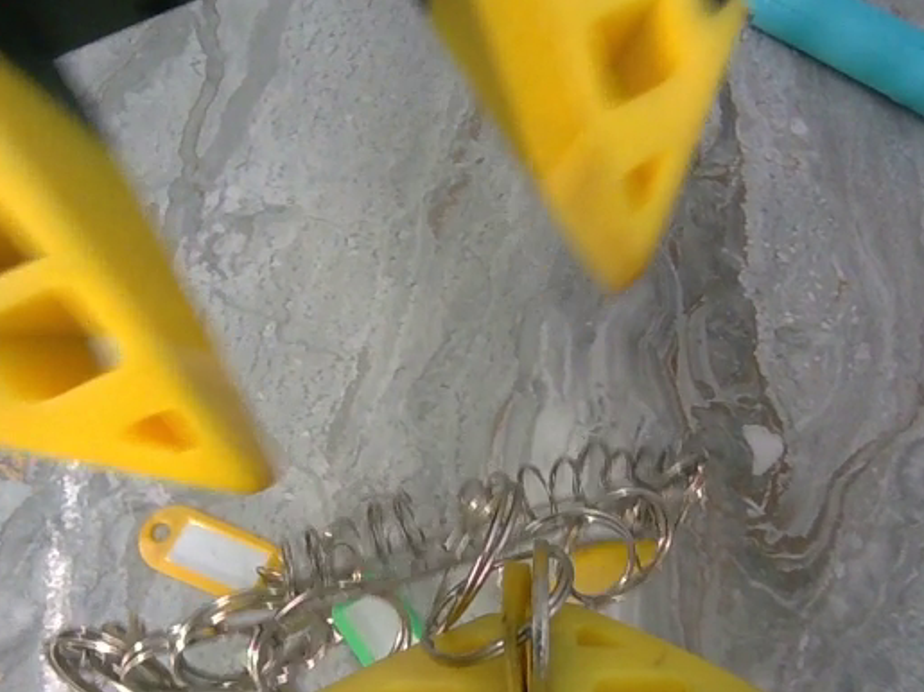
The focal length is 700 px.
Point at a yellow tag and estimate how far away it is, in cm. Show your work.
Position in the image: (189, 545)
Edge pixels: (142, 526), (258, 575)
Size in pixels = √((258 - 142)² + (575 - 526)²) = 126 px
Actual size ≈ 4.1 cm
Distance = focal length · actual size / size in pixels = 700 · 4.1 / 126 = 22.8 cm
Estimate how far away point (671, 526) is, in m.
0.273
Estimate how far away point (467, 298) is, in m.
0.287
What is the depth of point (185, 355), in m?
0.085
